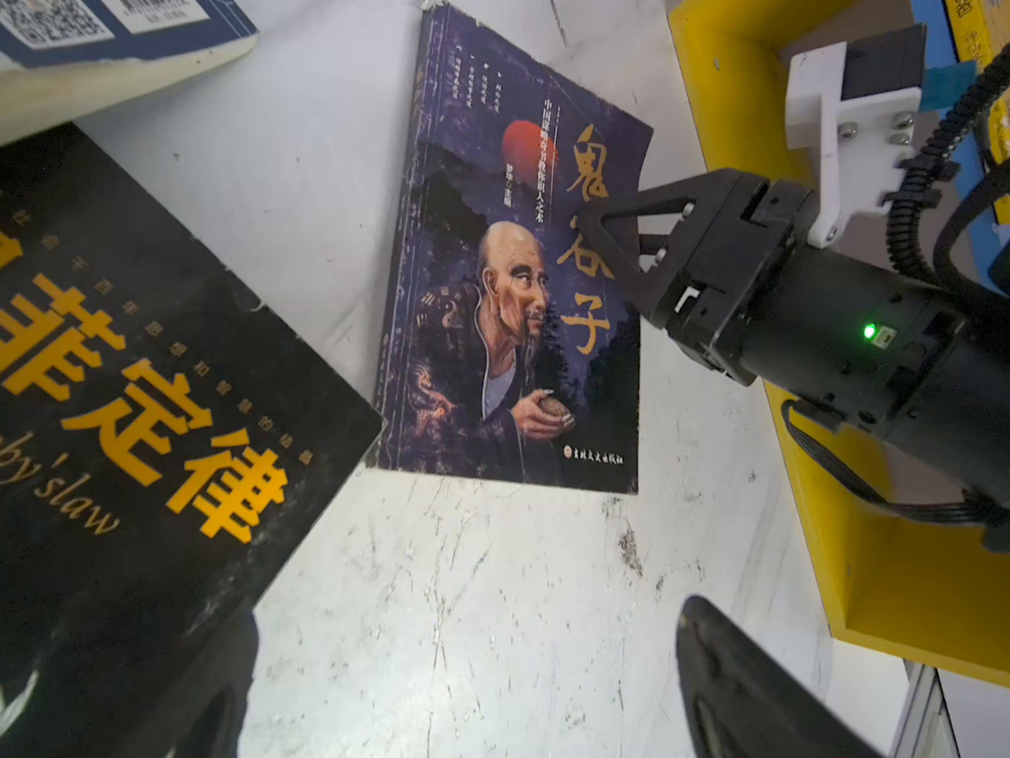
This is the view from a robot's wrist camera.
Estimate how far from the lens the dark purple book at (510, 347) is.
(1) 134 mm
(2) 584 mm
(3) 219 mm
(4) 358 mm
3
